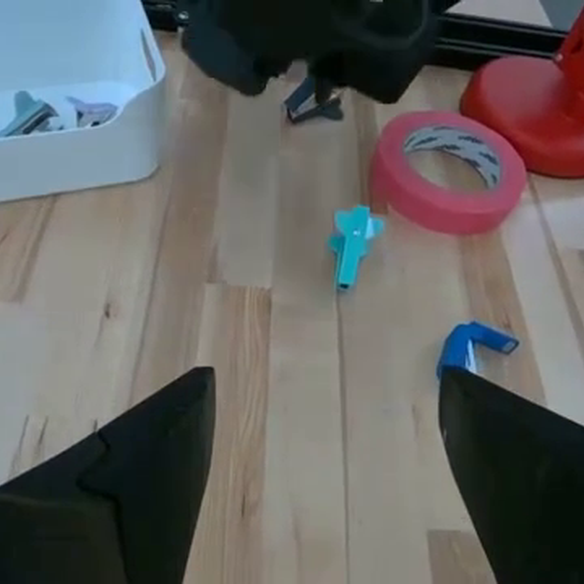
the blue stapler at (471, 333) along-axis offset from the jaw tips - 208 mm
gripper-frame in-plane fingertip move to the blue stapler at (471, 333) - Right by 109 mm / down by 80 mm
